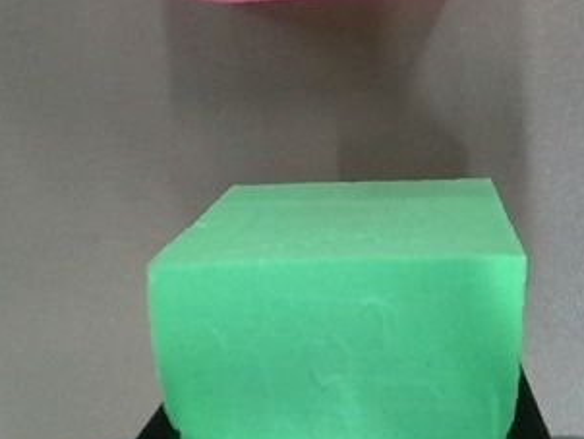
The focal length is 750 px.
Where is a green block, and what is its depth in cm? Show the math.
Pixel: (341, 321)
Opposite edges: (161, 381), (517, 381)
Size in pixels = 517 - 161 = 356 px
True size ~ 5.7 cm
Depth = focal length * true size / size in pixels = 750 * 5.7 / 356 = 12.0 cm
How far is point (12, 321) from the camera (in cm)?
20.8
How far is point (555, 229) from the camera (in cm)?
19.6
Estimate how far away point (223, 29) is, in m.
0.20
